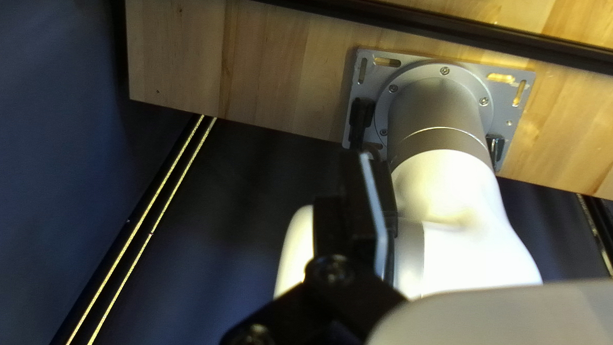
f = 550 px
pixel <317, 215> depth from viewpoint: 127 millimeters
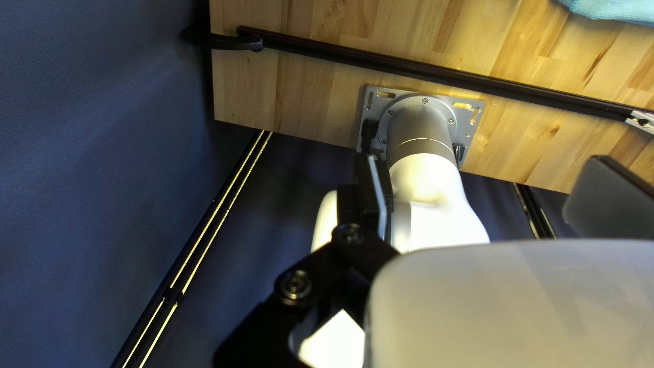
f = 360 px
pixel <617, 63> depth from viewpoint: 491 millimeters
